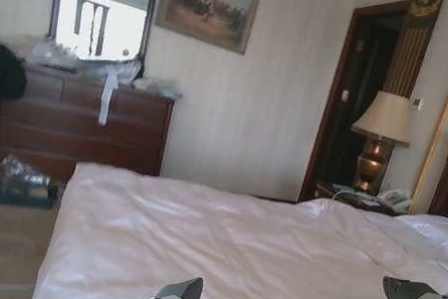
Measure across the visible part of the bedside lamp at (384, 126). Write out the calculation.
Actual span ≈ 63.9 cm
Edges: (355, 174), (403, 97)
Span in the image = √((403 - 355)² + (174 - 97)²) = 91 px
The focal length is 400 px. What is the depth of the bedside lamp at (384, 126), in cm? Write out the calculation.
Distance = focal length × actual span / span in the image = 400 × 63.9 / 91 = 280.9 cm
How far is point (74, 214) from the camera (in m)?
1.156
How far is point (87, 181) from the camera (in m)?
1.436
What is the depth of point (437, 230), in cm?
210.4
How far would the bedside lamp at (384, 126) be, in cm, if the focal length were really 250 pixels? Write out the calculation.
Distance = focal length × actual span / span in the image = 250 × 63.9 / 91 = 175.5 cm
